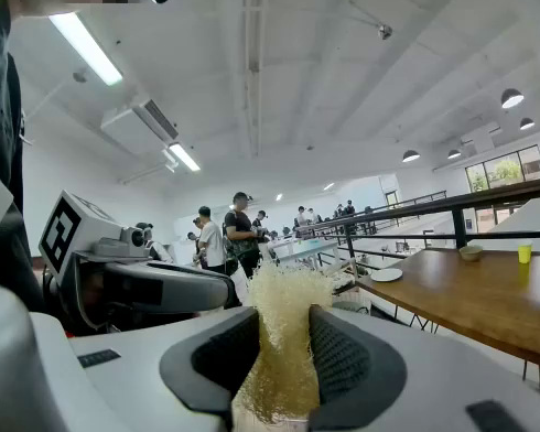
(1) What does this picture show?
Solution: It shows a gripper holding a pale yellow, fibrous object in a large white room, with a table to the right and people standing in the background.
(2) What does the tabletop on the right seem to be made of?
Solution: It seems to be made of wood.
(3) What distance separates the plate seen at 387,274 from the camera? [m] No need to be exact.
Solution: 0.7
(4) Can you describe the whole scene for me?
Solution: A gripper with dark ridged jaws holds a pale yellow, fibrous piece in a bright, white-walled room. To the right, a brown table beside a dark railing holds a plate, a bowl and a yellow cup, while another robotic device with a black-and-white marker sits on the left. Several people are standing in the background under ceiling lights.
